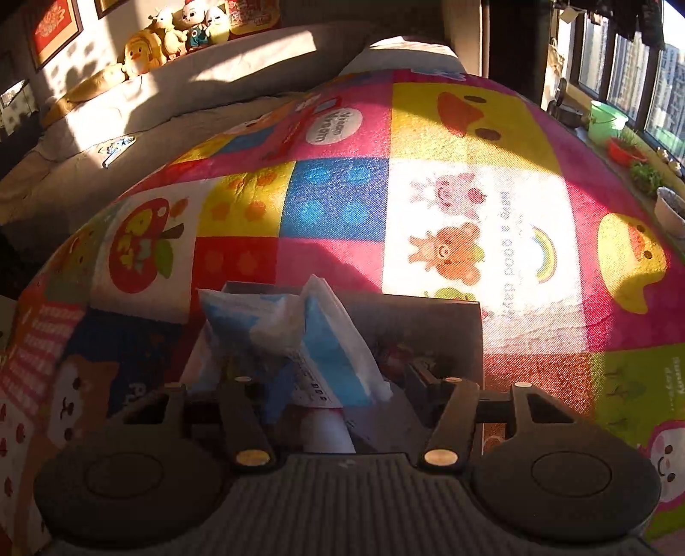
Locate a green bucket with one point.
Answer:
[605, 122]

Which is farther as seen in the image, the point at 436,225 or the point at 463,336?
the point at 436,225

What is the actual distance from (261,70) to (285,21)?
287 mm

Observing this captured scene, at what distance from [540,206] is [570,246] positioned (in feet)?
0.165

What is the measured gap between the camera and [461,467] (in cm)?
5.5

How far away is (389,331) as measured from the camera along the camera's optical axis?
9.10 inches

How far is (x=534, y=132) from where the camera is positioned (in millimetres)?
310

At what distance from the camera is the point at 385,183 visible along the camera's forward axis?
29.6 centimetres

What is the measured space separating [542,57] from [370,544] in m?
1.265

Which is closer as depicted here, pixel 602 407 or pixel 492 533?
pixel 492 533

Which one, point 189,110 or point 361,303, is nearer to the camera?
point 361,303

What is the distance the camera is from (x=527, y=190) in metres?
0.276

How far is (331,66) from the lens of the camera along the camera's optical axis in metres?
0.944

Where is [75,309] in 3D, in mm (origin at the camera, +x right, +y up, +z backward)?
(-397, -30, -342)

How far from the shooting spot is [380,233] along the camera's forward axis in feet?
0.927

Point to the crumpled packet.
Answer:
(317, 337)

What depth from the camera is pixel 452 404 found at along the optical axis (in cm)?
7.6

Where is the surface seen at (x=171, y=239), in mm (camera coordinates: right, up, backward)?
(-198, 56, -320)

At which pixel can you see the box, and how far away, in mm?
(428, 308), 213 mm

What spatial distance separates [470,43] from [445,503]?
95.2cm
